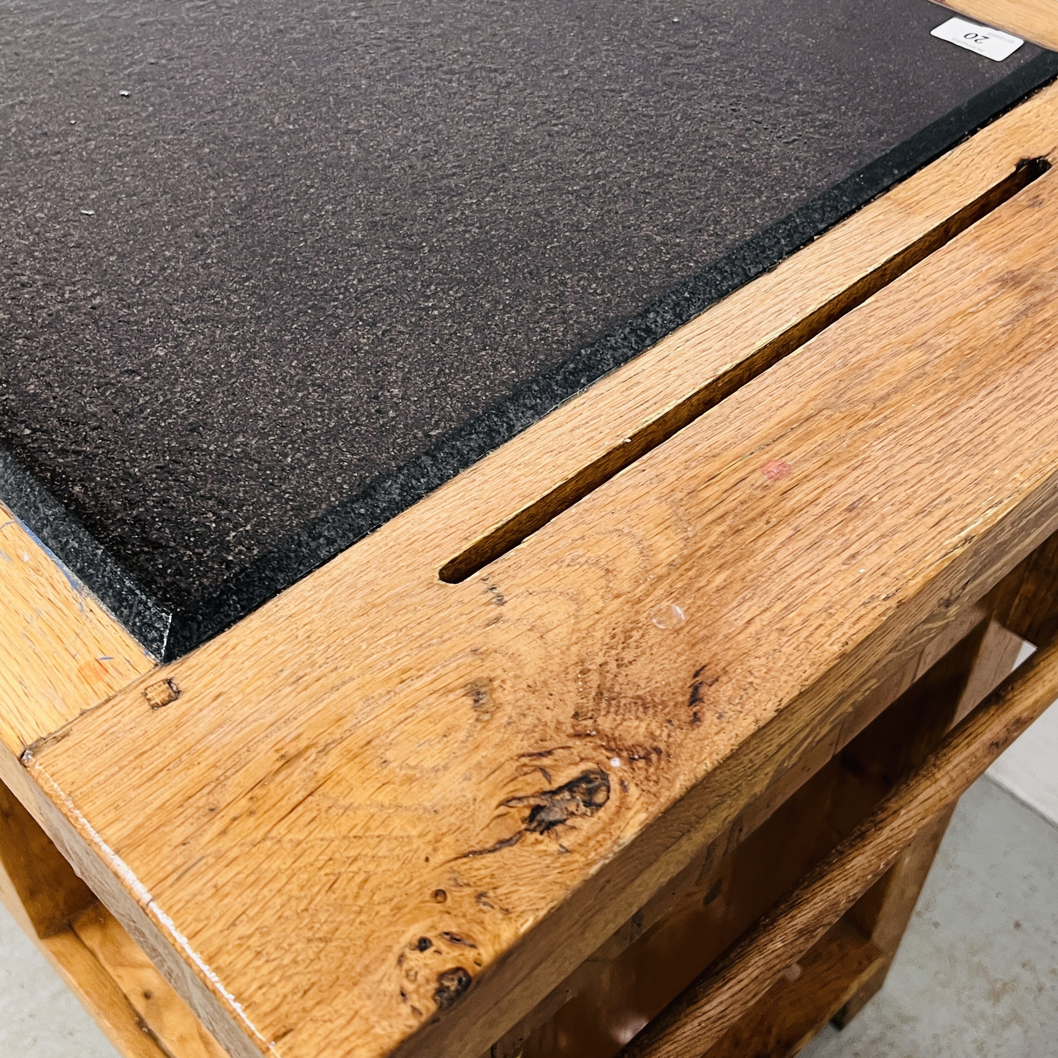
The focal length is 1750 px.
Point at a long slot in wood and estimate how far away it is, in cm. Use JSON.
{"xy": [731, 379], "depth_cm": 69.9}
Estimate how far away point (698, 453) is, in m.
0.663
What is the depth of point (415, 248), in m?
0.759
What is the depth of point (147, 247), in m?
0.761
